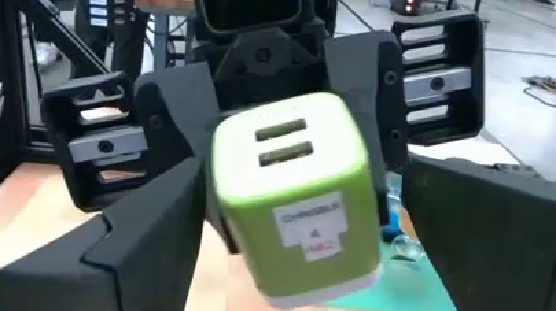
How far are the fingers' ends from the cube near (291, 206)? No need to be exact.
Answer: 2 centimeters.
